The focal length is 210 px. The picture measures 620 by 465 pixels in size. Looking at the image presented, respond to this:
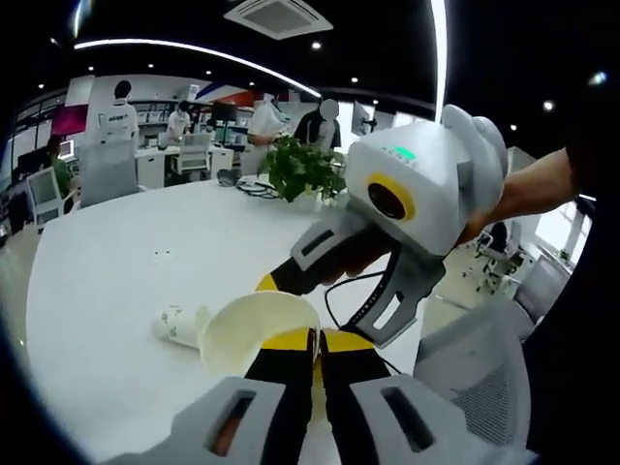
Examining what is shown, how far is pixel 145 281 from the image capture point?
1.049 feet

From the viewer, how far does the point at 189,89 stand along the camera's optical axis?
11.322ft

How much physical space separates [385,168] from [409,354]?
384 millimetres

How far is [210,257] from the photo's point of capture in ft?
1.523

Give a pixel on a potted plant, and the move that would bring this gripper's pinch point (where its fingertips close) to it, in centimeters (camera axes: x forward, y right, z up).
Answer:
(302,170), offset (59.8, -4.2, 27.8)

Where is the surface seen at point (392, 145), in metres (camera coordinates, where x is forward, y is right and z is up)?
(0.079, 0.034, 0.038)

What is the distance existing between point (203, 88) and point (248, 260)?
5919 millimetres

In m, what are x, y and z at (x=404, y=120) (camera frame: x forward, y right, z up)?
(4.524, 2.401, 3.005)

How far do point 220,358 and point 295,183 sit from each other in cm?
72.6

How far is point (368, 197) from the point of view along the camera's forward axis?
102mm

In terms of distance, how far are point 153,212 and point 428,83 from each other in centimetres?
485.0

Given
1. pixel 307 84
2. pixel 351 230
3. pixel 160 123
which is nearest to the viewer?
pixel 351 230

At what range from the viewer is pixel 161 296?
305mm

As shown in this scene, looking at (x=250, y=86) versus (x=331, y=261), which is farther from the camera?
(x=250, y=86)

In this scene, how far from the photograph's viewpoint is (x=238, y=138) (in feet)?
15.733

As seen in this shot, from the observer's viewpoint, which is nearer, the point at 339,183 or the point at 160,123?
the point at 339,183

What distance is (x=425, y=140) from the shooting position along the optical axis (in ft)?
0.254

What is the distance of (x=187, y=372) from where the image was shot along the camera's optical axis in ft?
0.660
